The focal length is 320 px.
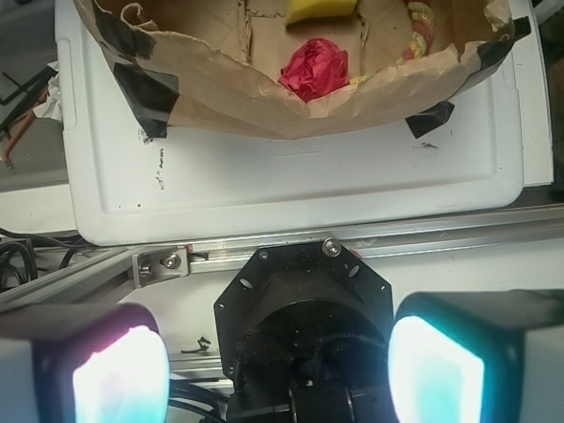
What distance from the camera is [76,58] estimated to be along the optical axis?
254 mm

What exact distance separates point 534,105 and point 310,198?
0.754 feet

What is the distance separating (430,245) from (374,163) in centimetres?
9.1

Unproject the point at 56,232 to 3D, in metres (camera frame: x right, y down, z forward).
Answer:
(-0.198, 0.018, 0.261)

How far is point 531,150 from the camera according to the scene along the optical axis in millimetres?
282

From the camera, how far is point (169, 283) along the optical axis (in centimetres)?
26.7

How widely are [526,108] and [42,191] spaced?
1.465 ft

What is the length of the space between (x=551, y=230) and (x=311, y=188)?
0.796 ft

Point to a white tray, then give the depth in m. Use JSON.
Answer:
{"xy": [291, 184], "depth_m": 0.273}

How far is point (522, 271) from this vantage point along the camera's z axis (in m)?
0.304

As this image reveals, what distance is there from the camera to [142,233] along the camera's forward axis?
10.15 inches

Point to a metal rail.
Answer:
[359, 245]

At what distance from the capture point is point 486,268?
300 mm

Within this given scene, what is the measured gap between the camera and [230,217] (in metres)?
0.266

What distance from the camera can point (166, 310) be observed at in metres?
0.265

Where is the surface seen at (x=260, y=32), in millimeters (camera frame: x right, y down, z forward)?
(-15, -134, 232)
